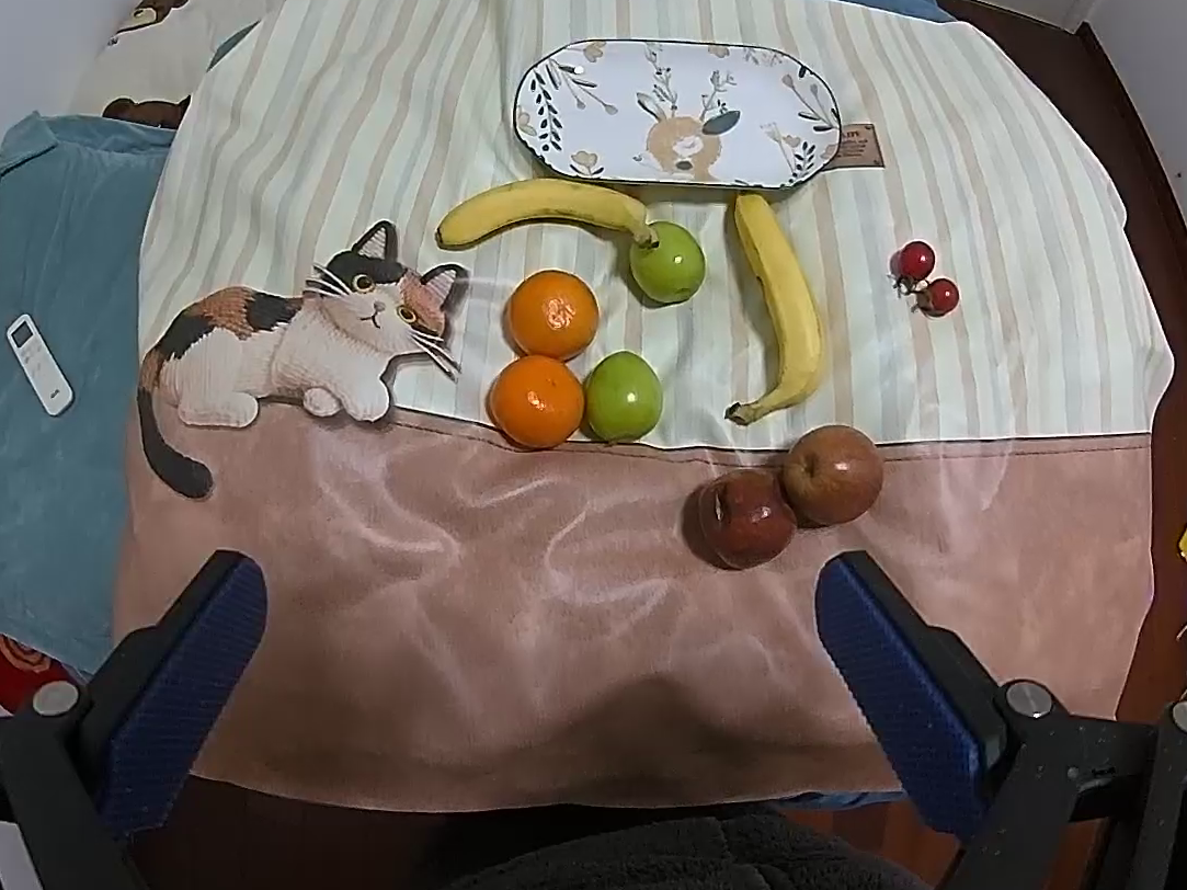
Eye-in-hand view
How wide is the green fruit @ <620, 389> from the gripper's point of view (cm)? 5.1 centimeters.
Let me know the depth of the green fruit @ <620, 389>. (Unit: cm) 44.1 centimeters.
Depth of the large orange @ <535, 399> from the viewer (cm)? 43.3 centimeters.
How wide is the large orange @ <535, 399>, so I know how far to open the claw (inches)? 2.4 inches.
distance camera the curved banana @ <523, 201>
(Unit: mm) 498 millimeters.
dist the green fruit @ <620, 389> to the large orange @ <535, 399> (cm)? 5.7 centimeters.
